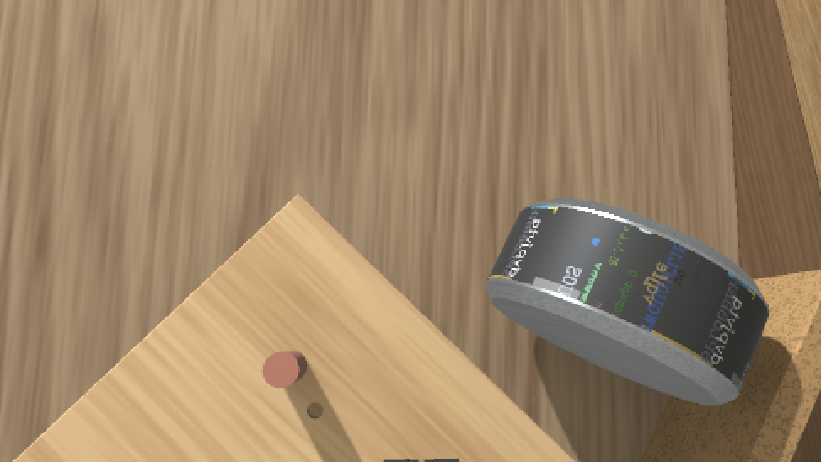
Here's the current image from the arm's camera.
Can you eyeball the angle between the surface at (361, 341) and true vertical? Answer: 90 degrees.
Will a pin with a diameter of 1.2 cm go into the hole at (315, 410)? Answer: Nope.
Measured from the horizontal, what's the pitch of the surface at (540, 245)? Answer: 58 degrees.
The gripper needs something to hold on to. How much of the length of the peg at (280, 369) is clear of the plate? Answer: 2.4 cm.
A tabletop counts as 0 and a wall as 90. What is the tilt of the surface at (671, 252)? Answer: 7 degrees.
